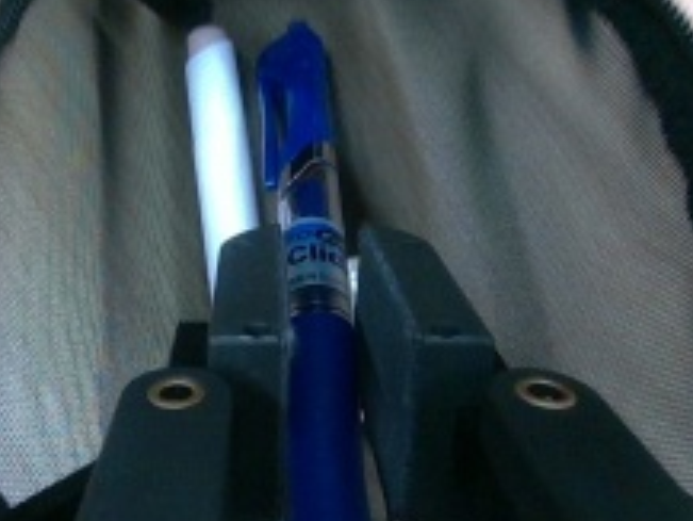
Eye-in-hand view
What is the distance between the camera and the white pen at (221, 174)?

6.0 inches

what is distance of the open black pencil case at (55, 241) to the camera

6.1 inches

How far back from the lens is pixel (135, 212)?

6.3 inches

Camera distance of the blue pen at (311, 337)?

3.9 inches

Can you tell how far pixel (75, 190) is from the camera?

6.3 inches

